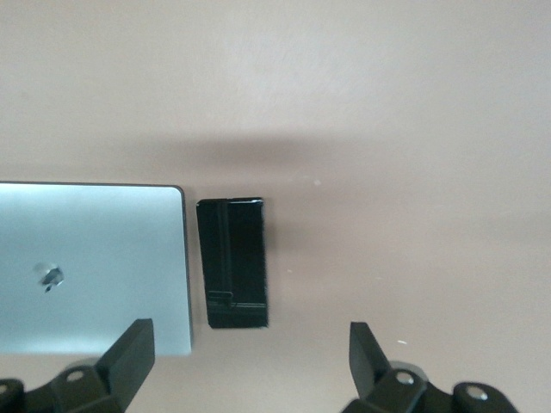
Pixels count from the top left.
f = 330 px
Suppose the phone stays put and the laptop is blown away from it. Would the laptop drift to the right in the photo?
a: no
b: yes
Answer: a: no
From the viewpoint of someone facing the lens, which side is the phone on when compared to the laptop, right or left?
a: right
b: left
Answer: b: left
